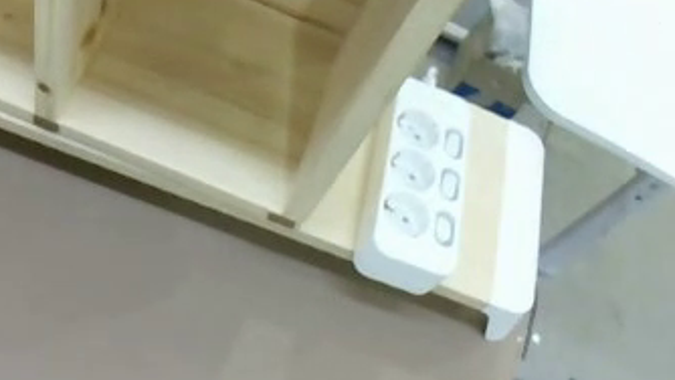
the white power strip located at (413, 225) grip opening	7.6cm.
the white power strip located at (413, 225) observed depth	53.5cm.
